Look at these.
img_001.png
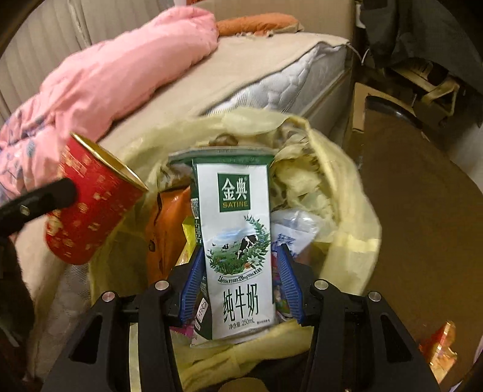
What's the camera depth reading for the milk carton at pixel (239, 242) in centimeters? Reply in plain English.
I'd say 11.2 cm.
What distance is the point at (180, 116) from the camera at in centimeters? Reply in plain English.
Estimated at 22.0 cm.
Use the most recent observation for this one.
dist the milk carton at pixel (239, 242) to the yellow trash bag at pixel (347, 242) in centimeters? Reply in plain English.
I get 6.6 cm.
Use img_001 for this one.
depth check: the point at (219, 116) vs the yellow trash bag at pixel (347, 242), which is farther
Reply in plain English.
It's the point at (219, 116).
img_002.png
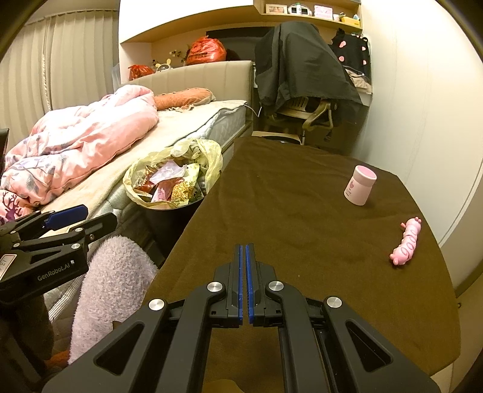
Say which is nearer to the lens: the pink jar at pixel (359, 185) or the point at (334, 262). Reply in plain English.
The point at (334, 262), I think.
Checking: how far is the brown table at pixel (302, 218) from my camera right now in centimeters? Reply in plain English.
29.0 cm from the camera.
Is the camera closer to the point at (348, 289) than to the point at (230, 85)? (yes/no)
Yes
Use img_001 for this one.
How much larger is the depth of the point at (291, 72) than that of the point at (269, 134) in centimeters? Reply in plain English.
That's about 15.7 cm.
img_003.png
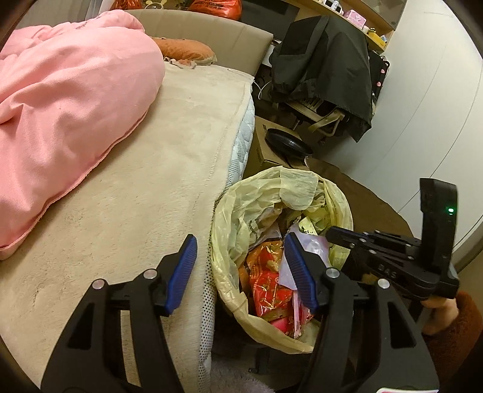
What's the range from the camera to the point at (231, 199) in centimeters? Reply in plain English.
About 18.2 cm.
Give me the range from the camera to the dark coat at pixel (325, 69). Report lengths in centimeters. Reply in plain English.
Close to 70.8 cm.
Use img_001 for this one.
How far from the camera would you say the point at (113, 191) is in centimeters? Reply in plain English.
Maybe 9.7 cm.
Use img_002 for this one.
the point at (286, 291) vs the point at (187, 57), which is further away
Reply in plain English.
The point at (187, 57) is farther.
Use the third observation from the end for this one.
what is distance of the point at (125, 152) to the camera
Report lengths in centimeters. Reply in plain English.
Looks like 15.7 cm.
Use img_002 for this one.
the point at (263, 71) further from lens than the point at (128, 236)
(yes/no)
Yes
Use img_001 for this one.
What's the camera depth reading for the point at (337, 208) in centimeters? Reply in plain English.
That's 11.6 cm.
